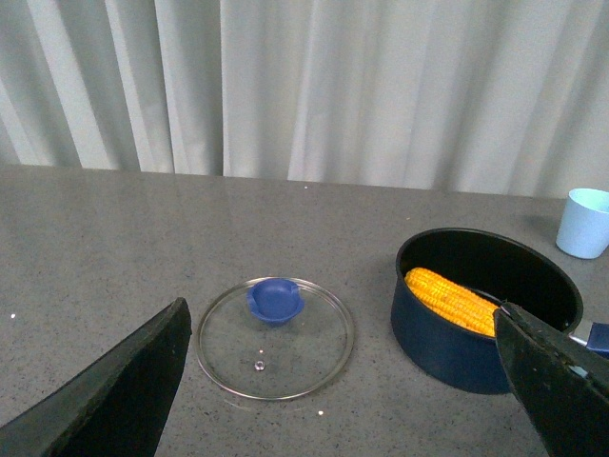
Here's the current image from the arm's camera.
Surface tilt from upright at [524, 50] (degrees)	2
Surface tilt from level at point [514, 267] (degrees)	88
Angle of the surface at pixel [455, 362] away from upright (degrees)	8
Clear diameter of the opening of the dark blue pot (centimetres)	15.4
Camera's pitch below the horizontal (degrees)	31
